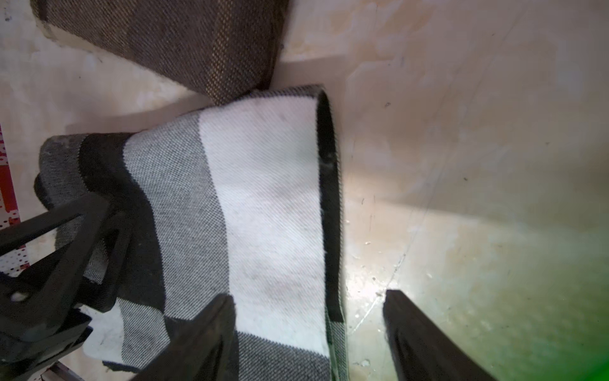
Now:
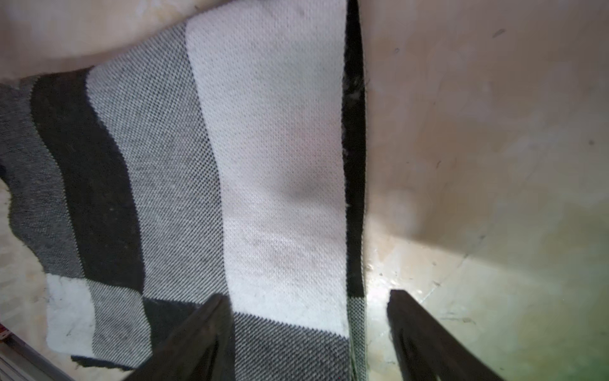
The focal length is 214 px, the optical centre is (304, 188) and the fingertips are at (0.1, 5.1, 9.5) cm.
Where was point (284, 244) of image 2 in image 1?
[276, 279]
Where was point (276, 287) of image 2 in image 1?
[270, 314]
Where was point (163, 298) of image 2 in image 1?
[181, 317]
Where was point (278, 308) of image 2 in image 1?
[273, 331]
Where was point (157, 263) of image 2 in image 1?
[176, 288]
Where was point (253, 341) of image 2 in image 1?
[253, 356]
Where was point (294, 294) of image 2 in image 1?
[284, 321]
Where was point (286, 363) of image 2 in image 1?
[280, 376]
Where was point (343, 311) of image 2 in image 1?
[323, 336]
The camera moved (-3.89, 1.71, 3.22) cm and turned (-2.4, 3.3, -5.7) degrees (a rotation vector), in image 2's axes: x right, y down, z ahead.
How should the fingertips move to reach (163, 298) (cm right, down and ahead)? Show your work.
In image 1: (181, 317)
Lens distortion: small
With the camera's turn undone = (181, 317) rotated by (2.4, -3.3, 5.7) degrees = (155, 296)
Parallax in x = 155 − 163 = -8 px, too small to triangulate
Estimated depth ≈ 16.0 cm
Right of the camera ≈ -10.6 cm
Down from the camera ≈ 7.7 cm
From the fingertips = (right, down, depth) − fingertips = (-10.6, 7.7, 16.0) − (0.1, 5.1, 9.5) = (-10.7, 2.6, 6.5) cm
Is that point where the fingertips would close? no
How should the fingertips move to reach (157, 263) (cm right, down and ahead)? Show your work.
In image 1: (176, 288)
Lens distortion: small
With the camera's turn undone = (176, 288) rotated by (2.4, -3.3, 5.7) degrees = (152, 267)
Parallax in x = 152 − 157 = -5 px, too small to triangulate
Estimated depth ≈ 15.3 cm
Right of the camera ≈ -10.5 cm
Down from the camera ≈ 5.0 cm
From the fingertips = (right, down, depth) − fingertips = (-10.5, 5.0, 15.3) − (0.1, 5.1, 9.5) = (-10.6, -0.1, 5.8) cm
Is that point where the fingertips would close? no
